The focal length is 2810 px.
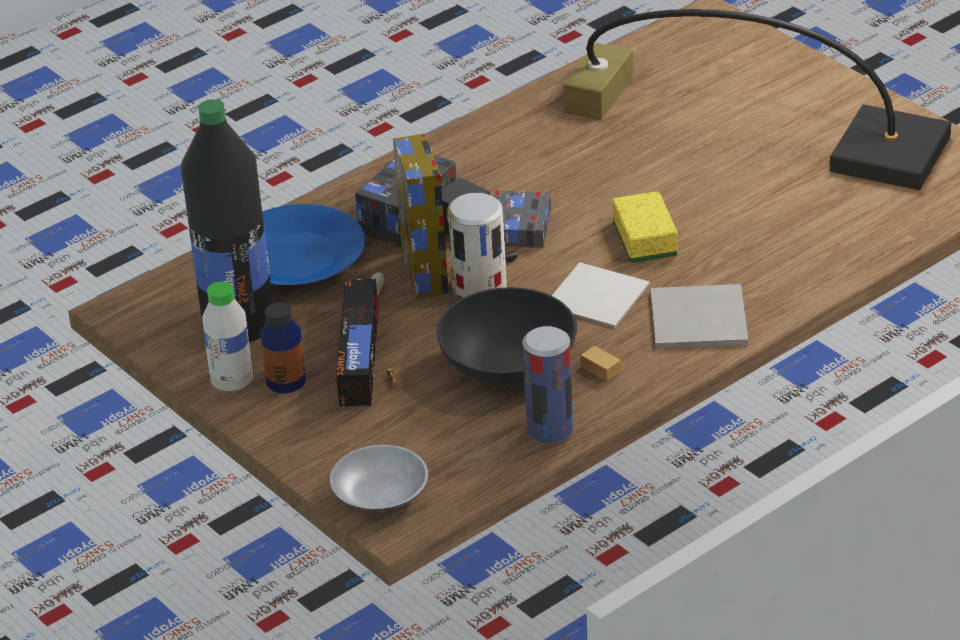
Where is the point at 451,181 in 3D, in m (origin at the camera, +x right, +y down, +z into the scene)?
(-0.036, -0.175, 3.550)

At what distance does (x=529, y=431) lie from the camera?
125.65 inches

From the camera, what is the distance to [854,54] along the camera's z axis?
3572 mm

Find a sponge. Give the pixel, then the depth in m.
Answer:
(645, 227), 3.454 m

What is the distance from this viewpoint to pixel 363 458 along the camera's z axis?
124.43 inches

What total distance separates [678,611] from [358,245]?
0.876m

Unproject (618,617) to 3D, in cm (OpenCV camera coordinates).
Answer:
(13.4, 28.7, 271.1)

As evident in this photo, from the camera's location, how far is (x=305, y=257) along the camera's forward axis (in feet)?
11.464

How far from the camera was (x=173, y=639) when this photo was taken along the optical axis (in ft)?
13.806

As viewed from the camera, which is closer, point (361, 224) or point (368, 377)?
point (368, 377)

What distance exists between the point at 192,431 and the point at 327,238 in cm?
114.5

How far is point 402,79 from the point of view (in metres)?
5.421

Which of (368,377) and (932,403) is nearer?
(932,403)

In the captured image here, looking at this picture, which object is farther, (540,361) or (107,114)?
(107,114)

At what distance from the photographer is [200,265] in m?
3.313

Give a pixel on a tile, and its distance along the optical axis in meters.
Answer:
[699, 316], 3.352 meters

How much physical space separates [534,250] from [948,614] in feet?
2.334

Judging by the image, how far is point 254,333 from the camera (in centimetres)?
336.4

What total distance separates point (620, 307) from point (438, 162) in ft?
1.086
